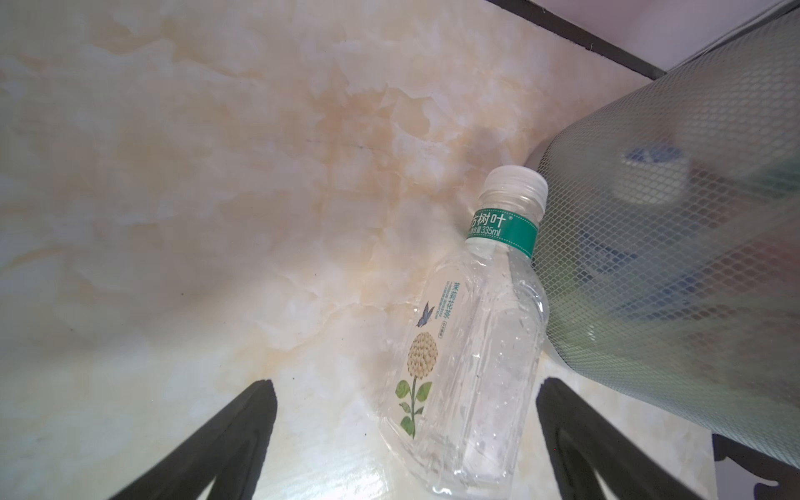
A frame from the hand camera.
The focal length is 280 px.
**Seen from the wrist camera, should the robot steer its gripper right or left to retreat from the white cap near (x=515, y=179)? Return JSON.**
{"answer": "left"}

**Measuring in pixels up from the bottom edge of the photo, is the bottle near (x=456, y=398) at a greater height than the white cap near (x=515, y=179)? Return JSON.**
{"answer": "no"}

